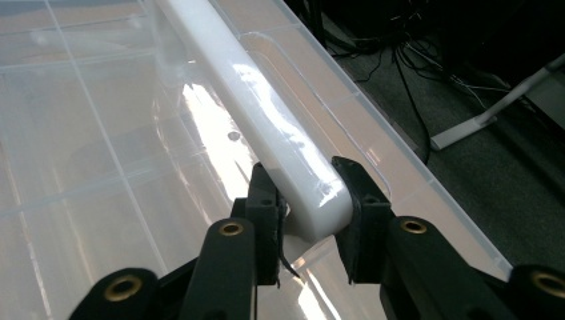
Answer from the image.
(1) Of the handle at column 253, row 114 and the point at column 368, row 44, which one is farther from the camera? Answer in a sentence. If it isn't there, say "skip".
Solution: Of the two, the point at column 368, row 44 and the handle at column 253, row 114, the farther is the point at column 368, row 44.
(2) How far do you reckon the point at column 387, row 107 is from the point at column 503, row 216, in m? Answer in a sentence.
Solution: As the crow flies, the point at column 387, row 107 to the point at column 503, row 216 is 0.68 metres.
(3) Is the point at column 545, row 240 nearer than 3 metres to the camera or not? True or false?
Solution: True.
